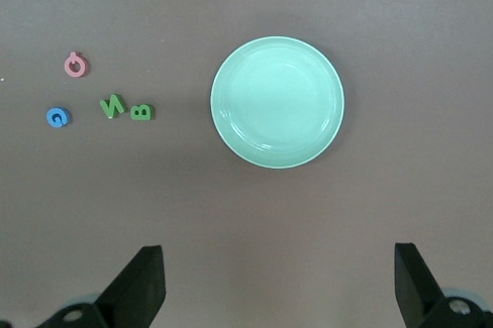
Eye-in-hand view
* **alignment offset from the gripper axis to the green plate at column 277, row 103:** 1.1 in to the left, then 0.7 in up
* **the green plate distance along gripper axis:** 17.5 in
